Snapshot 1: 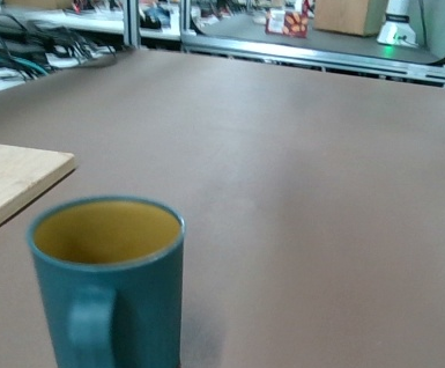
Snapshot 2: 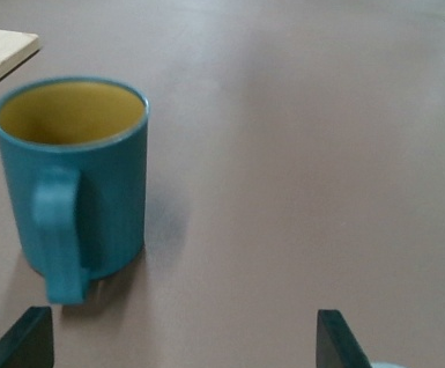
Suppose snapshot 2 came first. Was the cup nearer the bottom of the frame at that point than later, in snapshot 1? no
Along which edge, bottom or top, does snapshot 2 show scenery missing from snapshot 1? bottom
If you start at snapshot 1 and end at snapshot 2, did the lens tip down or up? down
